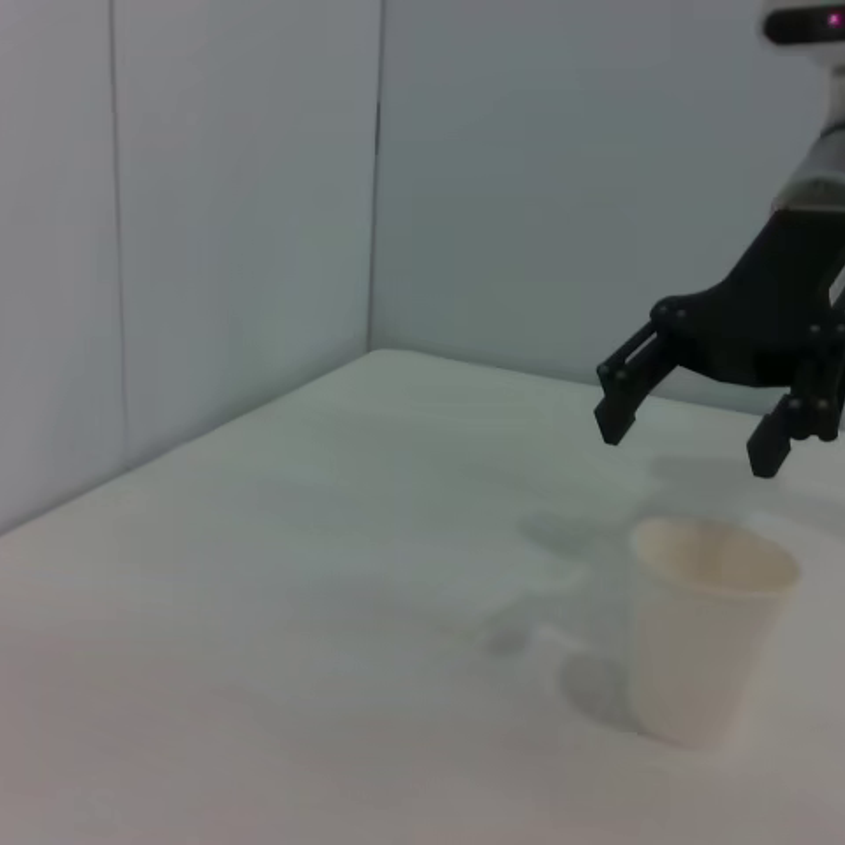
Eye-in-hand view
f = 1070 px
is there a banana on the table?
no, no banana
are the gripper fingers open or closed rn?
open
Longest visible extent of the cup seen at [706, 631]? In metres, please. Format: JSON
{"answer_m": 0.096}
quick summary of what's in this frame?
A black robot gripper hangs over a pale cup on a white table, with plain light-coloured panels behind.
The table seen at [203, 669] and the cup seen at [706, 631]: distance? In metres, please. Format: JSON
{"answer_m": 0.220}
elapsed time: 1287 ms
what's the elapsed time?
1287 ms
